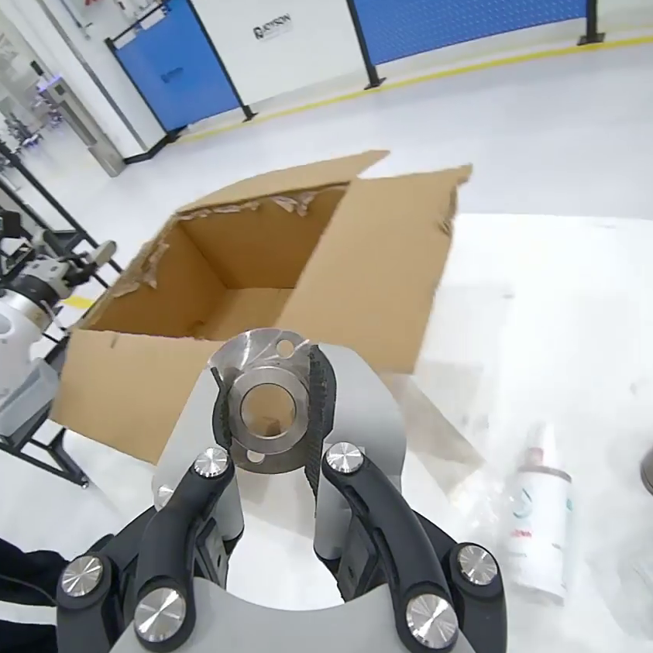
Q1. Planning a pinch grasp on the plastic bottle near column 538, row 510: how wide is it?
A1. about 43 millimetres

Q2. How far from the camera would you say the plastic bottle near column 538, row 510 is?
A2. about 270 millimetres

